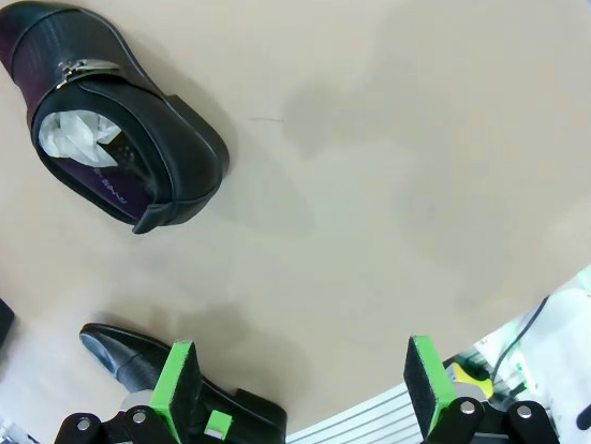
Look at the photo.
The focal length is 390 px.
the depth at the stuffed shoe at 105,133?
0.240 m
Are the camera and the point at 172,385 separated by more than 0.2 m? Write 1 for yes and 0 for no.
0
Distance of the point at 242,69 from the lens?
0.274 m
